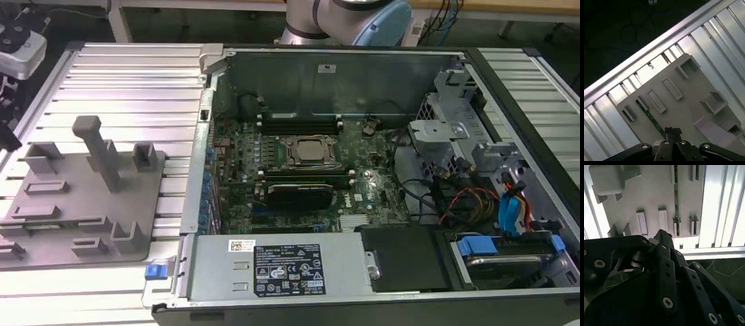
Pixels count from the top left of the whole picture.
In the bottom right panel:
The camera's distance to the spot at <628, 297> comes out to seven centimetres.
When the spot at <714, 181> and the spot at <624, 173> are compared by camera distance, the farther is the spot at <714, 181>.
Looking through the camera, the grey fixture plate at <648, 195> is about twenty-seven centimetres away.
